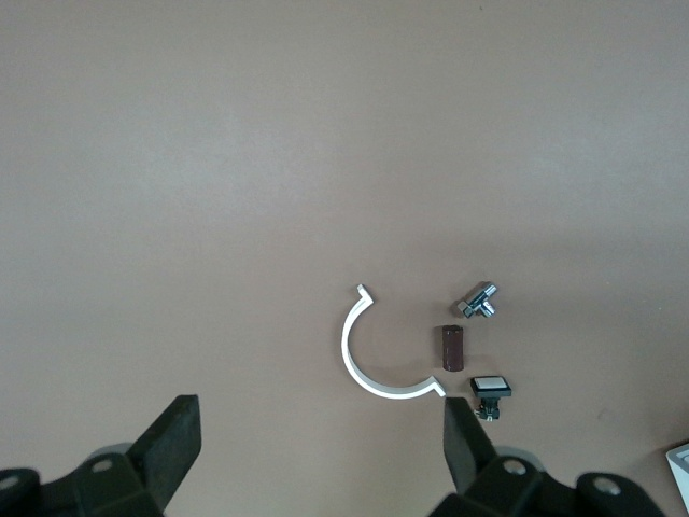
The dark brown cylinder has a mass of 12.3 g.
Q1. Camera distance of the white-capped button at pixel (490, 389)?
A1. 0.60 m

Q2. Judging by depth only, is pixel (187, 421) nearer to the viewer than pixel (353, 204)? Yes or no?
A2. yes

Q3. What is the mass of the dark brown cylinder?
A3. 12.3 g

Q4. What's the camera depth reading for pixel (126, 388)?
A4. 0.64 m

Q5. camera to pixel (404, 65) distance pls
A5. 0.56 m

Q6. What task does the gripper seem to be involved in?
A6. Picking up small parts

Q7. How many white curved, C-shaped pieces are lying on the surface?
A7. One

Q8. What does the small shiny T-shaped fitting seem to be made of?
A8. Metal

